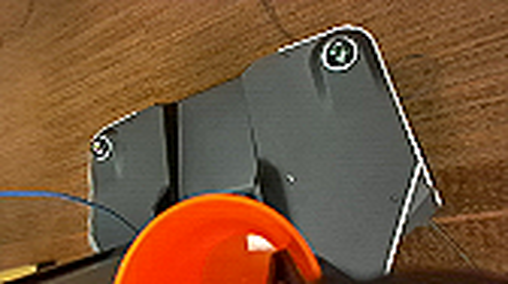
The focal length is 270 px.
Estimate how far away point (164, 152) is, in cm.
56.0
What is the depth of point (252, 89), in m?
0.497
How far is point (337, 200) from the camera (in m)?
0.399
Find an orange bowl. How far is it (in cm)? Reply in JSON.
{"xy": [204, 234], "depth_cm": 15.2}
